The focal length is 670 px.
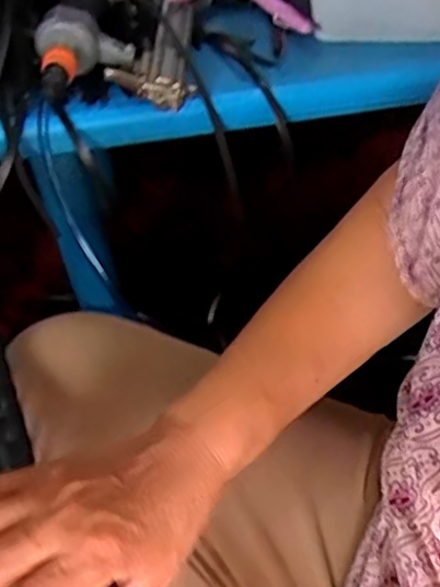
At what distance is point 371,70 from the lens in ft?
2.28

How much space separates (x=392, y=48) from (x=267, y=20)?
0.14 m

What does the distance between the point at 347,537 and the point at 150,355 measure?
0.20m

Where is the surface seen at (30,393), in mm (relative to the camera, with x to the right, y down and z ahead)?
(-136, 73, 489)

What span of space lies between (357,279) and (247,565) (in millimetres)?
205

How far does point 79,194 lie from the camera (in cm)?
74.6

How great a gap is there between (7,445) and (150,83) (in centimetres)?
34.4

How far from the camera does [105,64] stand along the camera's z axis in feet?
2.10

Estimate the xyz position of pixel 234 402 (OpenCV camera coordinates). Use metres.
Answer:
(0.009, 0.063, 0.383)

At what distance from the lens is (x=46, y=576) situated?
31.2 centimetres

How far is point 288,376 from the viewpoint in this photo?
393mm

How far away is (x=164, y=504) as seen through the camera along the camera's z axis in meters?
0.34

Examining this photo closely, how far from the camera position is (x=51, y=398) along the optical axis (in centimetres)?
48.4

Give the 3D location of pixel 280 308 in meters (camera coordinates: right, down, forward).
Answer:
(0.038, 0.010, 0.420)

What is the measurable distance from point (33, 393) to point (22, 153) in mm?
271

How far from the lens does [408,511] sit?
0.26m

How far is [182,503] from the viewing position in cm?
34.8

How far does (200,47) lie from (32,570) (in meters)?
0.56
